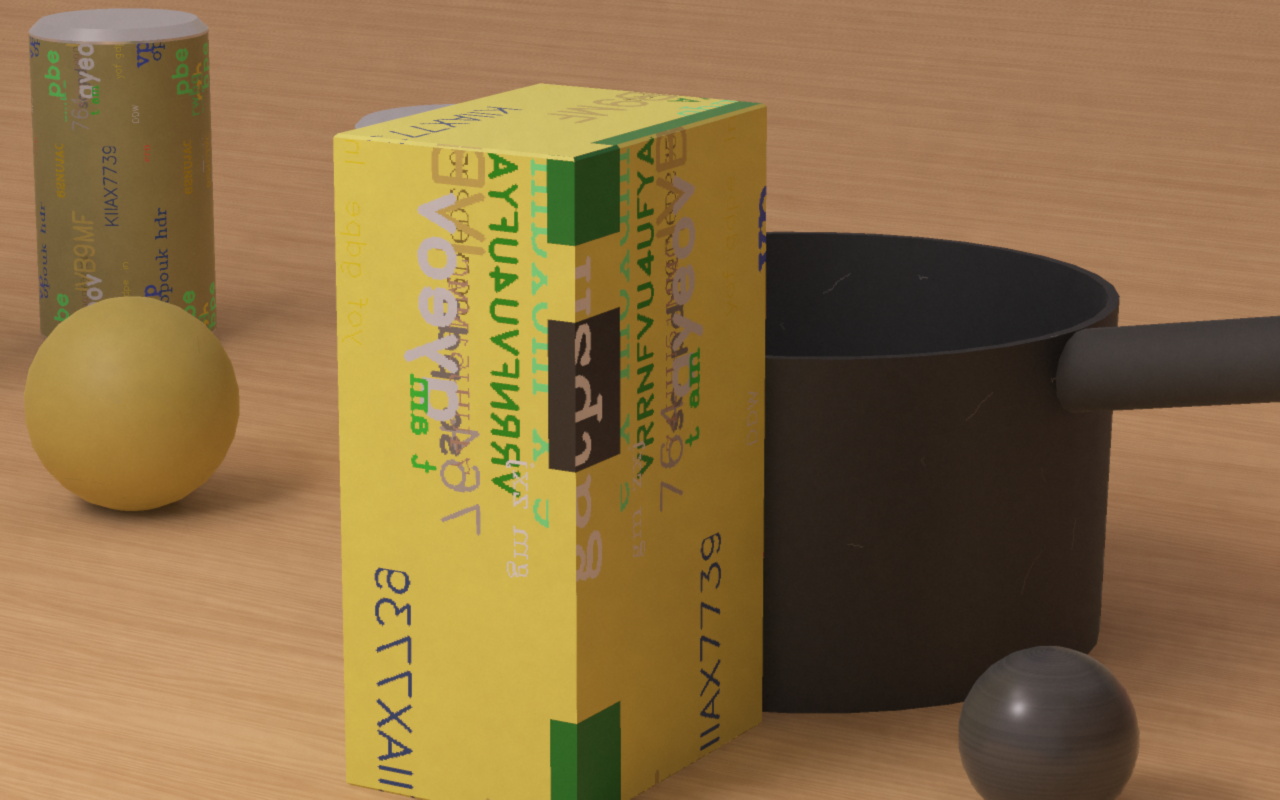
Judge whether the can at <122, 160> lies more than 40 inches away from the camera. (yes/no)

yes

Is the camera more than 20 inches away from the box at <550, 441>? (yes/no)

yes

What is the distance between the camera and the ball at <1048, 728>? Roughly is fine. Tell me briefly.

About 33 inches from the camera.

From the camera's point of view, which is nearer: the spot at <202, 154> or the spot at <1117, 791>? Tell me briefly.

Should be the spot at <1117, 791>.

